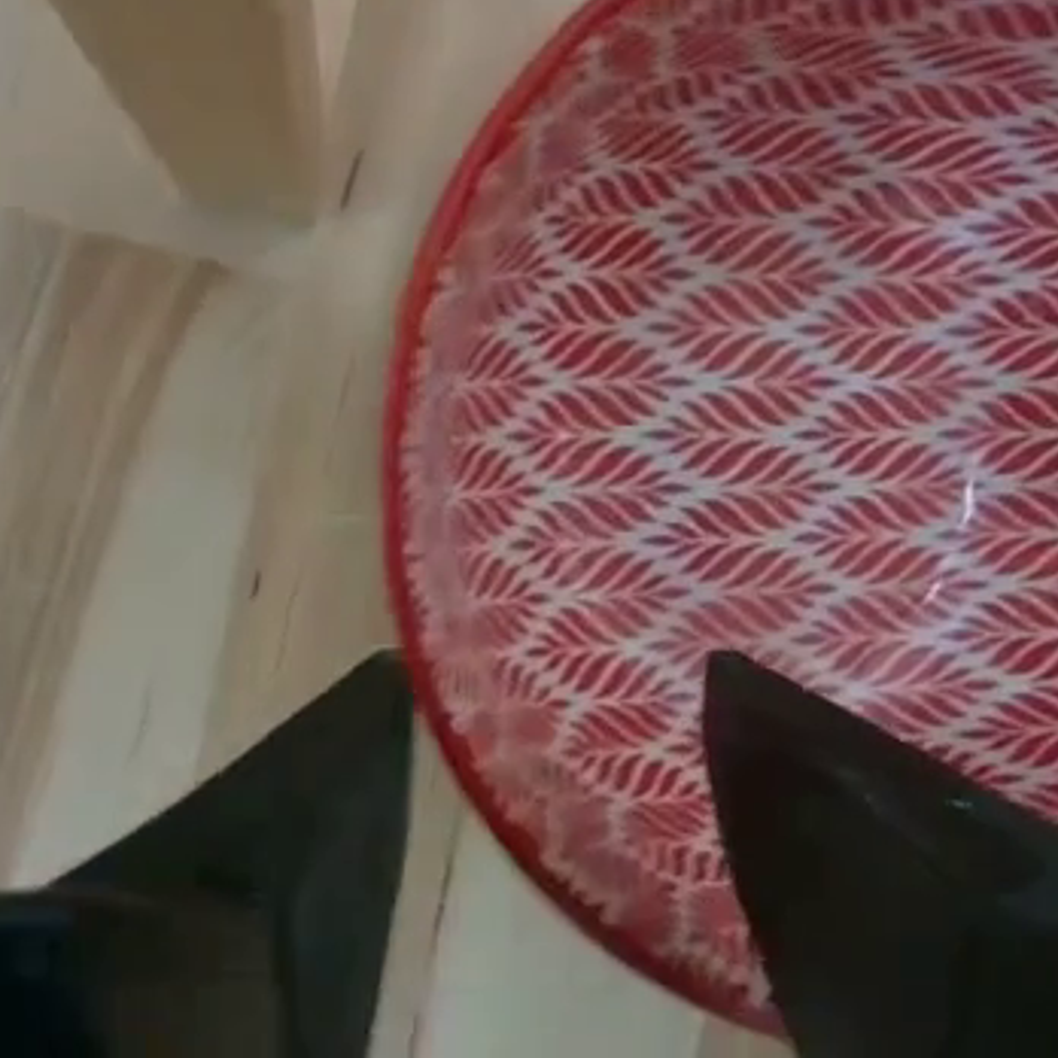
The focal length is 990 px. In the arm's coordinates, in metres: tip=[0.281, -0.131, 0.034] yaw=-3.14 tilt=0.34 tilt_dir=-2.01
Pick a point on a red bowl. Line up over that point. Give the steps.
Red bowl: at (919, 354)
Spot straight below the gripper: (521, 654)
Error right in the picture ≈ 0.053 m
Error up in the picture ≈ 0.040 m
Picture right, in the arm's axes = (cos(yaw), sin(yaw)) = (cos(-3.14), sin(-3.14)) = (-1.000, -0.002)
Picture up, in the arm's axes = (-sin(yaw), cos(yaw)) = (0.002, -1.000)
Move = error right * picture right + error up * picture up = 0.053 * (-1.000, -0.002) + 0.040 * (0.002, -1.000) = (-0.053, -0.040) m
Target = tip + move = (0.281, -0.131) + (-0.053, -0.040) = (0.228, -0.171) m
Length of the move = sqrt((-0.053)^2 + (-0.040)^2) = 0.066 m
Already lined up (within 0.02 m)? 0.066 >= 0.02, so no
